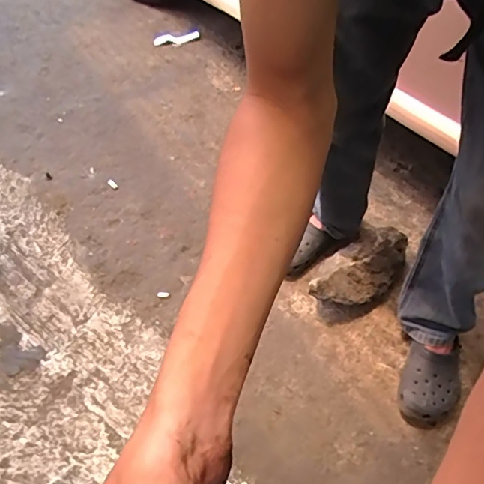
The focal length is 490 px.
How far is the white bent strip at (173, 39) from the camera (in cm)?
173.5
